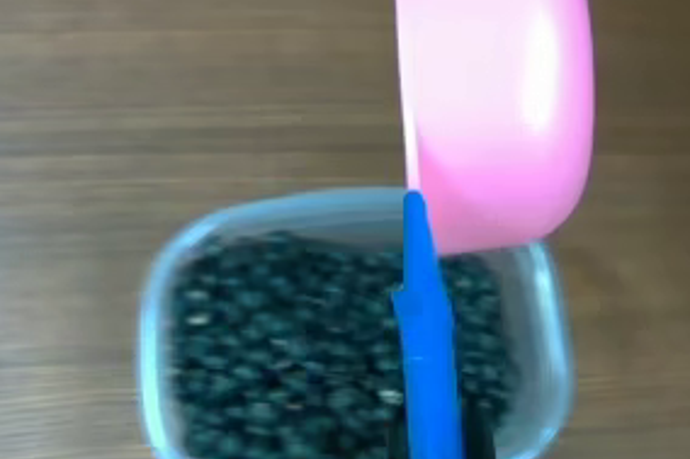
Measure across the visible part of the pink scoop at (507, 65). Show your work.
Actual size ≈ 3.3 cm
Opposite edges: (402, 71), (591, 61)
Size in pixels = √((591 - 402)² + (71 - 61)²) = 189 px
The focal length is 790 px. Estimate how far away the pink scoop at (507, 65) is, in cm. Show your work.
Depth = focal length · actual size / size in pixels = 790 · 3.3 / 189 = 13.8 cm
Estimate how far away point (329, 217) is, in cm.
31.6
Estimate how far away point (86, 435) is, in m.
0.34
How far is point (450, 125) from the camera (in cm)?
13.4
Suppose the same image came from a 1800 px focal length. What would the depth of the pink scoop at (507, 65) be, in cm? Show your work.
Depth = focal length · actual size / size in pixels = 1800 · 3.3 / 189 = 31.4 cm
